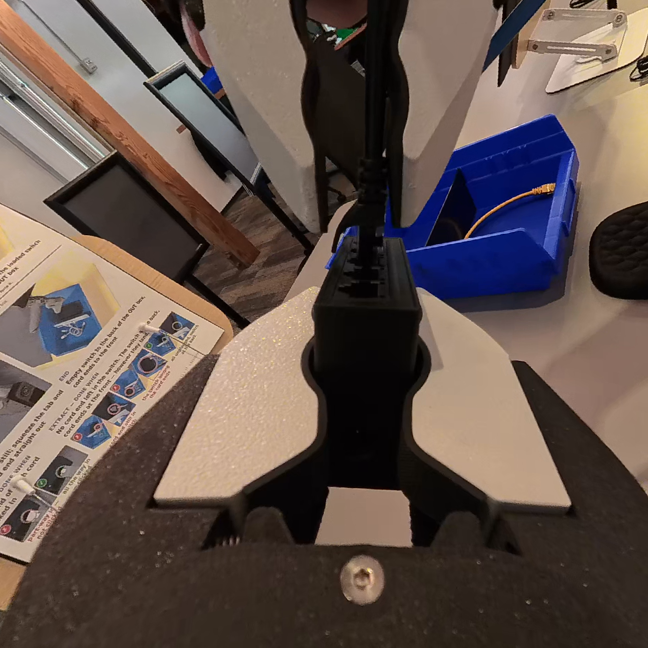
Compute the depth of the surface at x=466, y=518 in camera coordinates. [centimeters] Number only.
5.8
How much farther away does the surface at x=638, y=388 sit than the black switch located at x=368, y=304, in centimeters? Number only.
20.2
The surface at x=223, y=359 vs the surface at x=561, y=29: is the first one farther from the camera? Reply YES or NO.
NO
